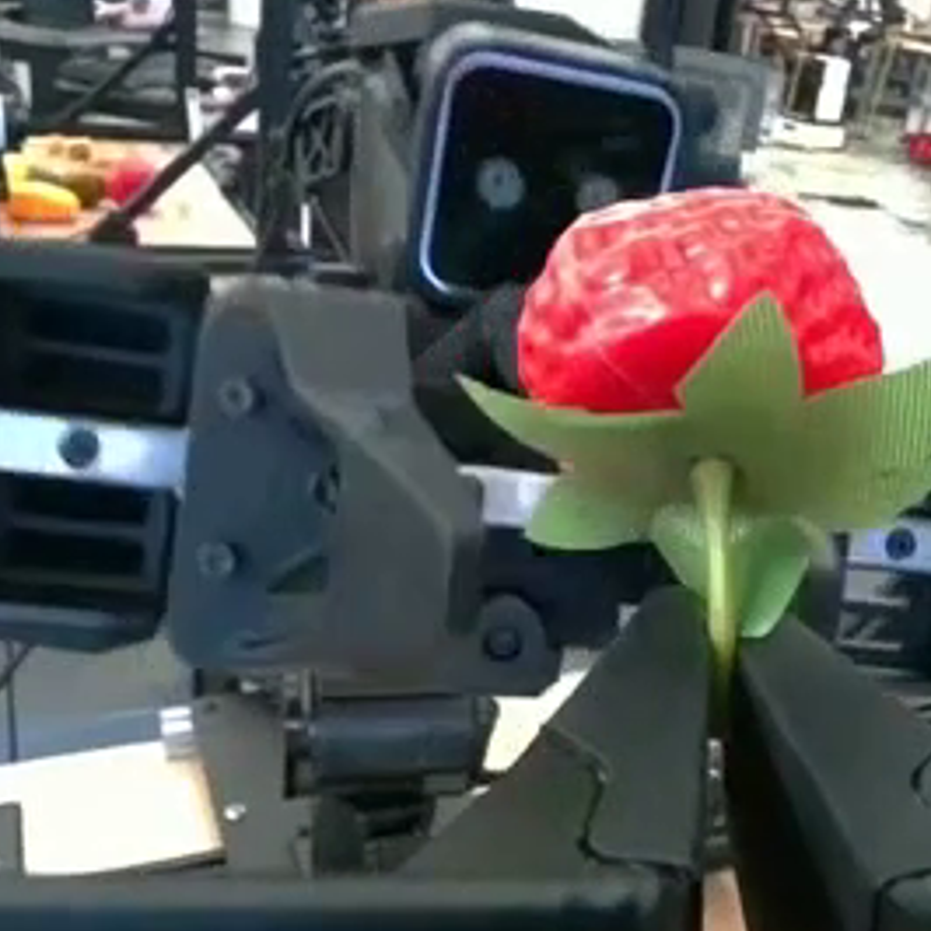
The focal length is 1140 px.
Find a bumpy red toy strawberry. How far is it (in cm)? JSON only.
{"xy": [736, 439], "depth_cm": 9.5}
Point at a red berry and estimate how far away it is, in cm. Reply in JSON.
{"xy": [659, 264], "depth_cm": 9.7}
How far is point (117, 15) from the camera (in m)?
2.562
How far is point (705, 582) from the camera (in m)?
0.097
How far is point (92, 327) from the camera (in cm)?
18.5
